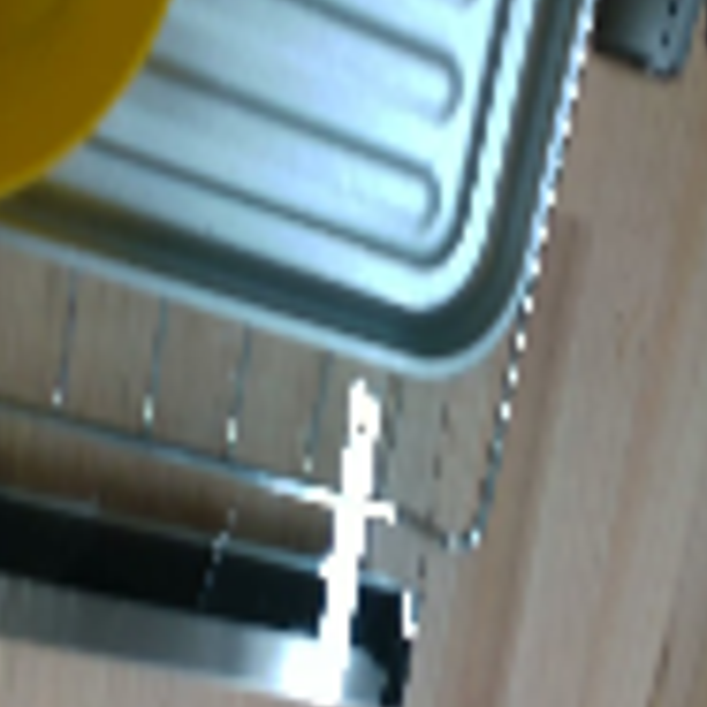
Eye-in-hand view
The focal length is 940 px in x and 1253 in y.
1. If you stretched a string from the ribbed silver tray at (383, 125) straight to the baking sheet at (315, 140), how long would it be?
1.8 centimetres
2. What's the depth of the yellow dish at (3, 26) in this frame?
21.6 centimetres
3. I need the depth offset of the spot at (642, 345) relative to the baking sheet at (315, 140), please.
14.2 centimetres
4. dist the yellow dish at (3, 26) to the spot at (171, 79)?
3.8 centimetres
5. Would the spot at (171, 490) be more than 20 centimetres from the camera in this shot? True or false?
true
6. How far does the camera sit from the ribbed silver tray at (383, 125)?
24.2 centimetres
7. What is the depth value of the spot at (171, 79)?
22.8 centimetres
